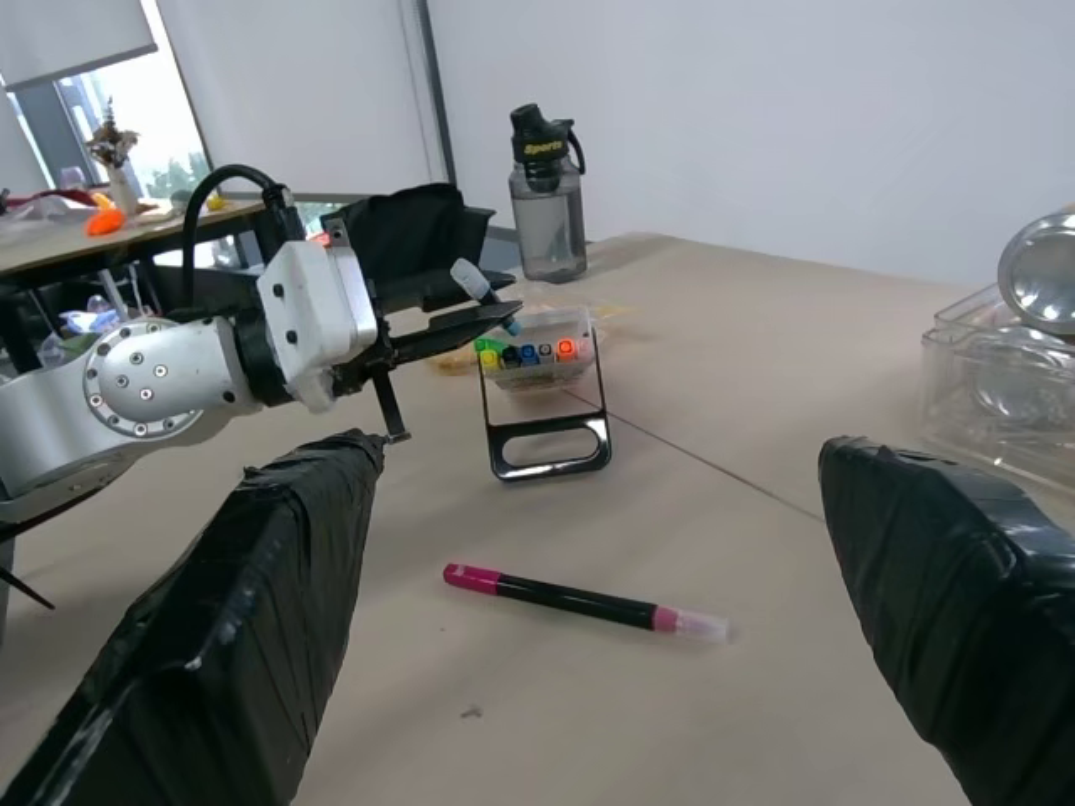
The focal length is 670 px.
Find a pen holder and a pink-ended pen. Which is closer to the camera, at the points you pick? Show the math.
Pen holder: pixel (550, 356), depth ≈ 40.5 cm
Pink-ended pen: pixel (650, 617), depth ≈ 29.0 cm
Compare the depths: 29.0 < 40.5
Closer: pink-ended pen
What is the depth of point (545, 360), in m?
0.41
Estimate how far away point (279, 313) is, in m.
0.28
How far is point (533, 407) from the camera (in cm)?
46.8
